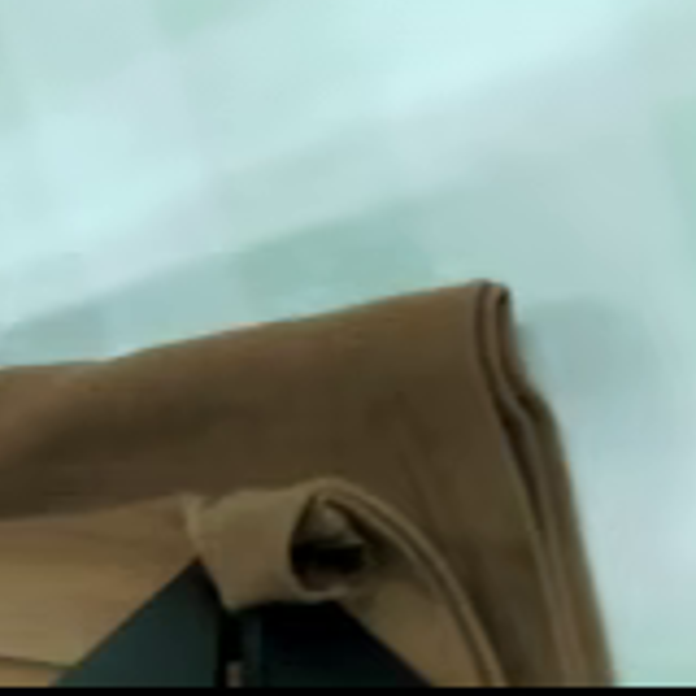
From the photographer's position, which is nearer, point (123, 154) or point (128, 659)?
point (128, 659)

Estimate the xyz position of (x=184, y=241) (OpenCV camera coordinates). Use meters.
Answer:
(-0.034, -0.022, 0.208)

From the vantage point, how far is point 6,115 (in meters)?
0.221

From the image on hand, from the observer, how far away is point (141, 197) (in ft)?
0.689

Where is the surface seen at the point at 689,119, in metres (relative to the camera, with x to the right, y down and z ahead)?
(0.050, -0.034, 0.158)

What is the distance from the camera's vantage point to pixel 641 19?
0.514ft

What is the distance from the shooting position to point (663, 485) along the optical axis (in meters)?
0.176

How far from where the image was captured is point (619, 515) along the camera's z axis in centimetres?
18.2

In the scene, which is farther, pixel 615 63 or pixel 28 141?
pixel 28 141

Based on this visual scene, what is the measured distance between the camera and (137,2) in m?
0.196

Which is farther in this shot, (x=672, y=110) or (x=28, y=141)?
(x=28, y=141)

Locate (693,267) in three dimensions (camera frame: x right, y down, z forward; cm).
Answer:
(5.3, -1.2, 16.4)

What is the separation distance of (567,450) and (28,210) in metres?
0.130

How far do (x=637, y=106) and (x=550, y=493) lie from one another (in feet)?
0.218

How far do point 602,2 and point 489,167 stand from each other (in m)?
0.030

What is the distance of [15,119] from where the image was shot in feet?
0.721

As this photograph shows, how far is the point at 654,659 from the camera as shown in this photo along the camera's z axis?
0.186 meters

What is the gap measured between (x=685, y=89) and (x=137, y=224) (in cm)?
11.1

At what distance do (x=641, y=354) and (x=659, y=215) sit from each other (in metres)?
0.023

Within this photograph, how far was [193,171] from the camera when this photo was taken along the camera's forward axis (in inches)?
7.95

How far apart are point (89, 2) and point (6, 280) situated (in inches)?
2.79
